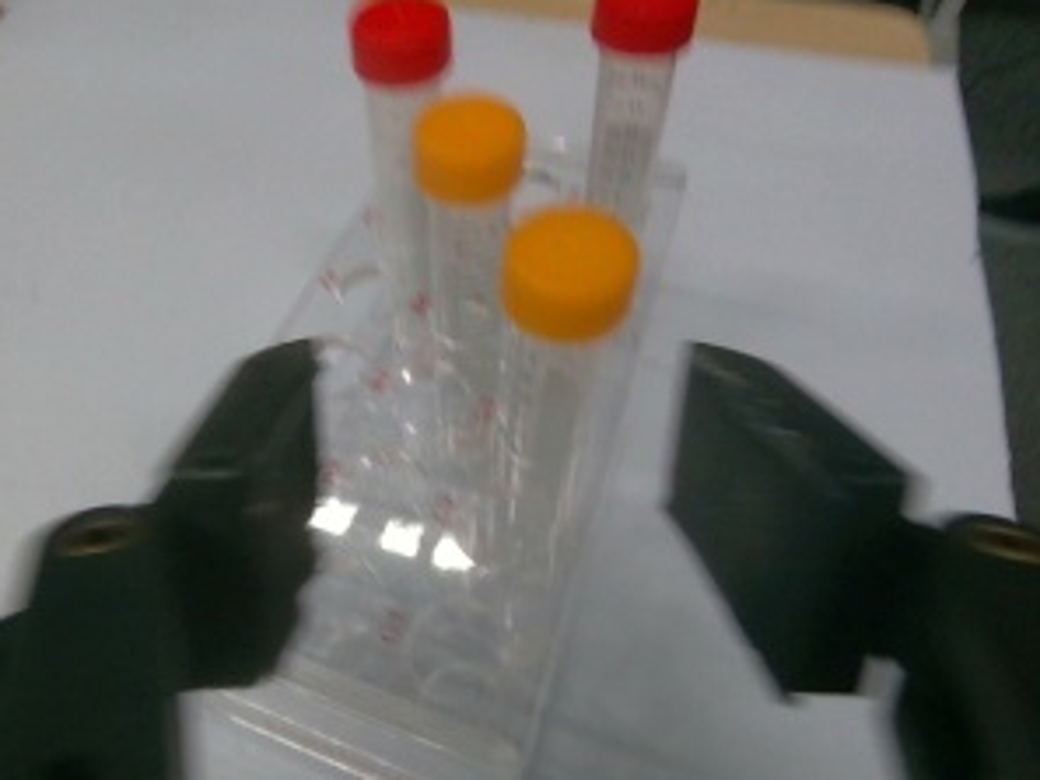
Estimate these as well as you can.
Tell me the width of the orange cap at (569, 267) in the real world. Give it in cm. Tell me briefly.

The orange cap at (569, 267) is approximately 2.0 centimeters in width.

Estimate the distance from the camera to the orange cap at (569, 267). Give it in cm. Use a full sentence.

The range from the camera to the orange cap at (569, 267) is 11.4 centimeters.

